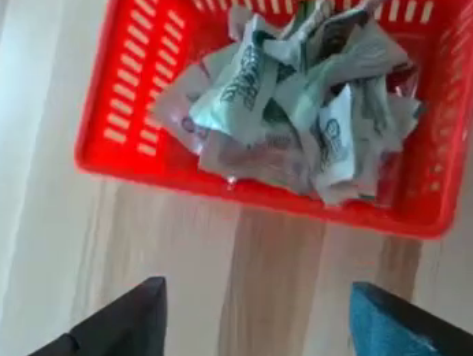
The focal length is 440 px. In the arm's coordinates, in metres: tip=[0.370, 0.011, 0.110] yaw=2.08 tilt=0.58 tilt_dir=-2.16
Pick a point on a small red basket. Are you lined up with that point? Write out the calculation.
Small red basket: at (164, 26)
Where the gripper would land: (312, 302)
Offset right in the image ~ -0.064 m
Offset up in the image ~ 0.137 m
Image right, in the arm's axes = (cos(yaw), sin(yaw)) = (cos(2.08), sin(2.08)) = (-0.487, 0.873)
Image up, in the arm's axes = (-sin(yaw), cos(yaw)) = (-0.873, -0.487)
Move = offset right * image right + offset up * image up = -0.064 * (-0.487, 0.873) + 0.137 * (-0.873, -0.487) = (-0.088, -0.123) m
Target = tip + move = (0.370, 0.011) + (-0.088, -0.123) = (0.282, -0.112) m
Length of the move = sqrt((-0.088)**2 + (-0.123)**2) = 0.151 m
Lined up (within 0.02 m)? 0.151 >= 0.02, so no
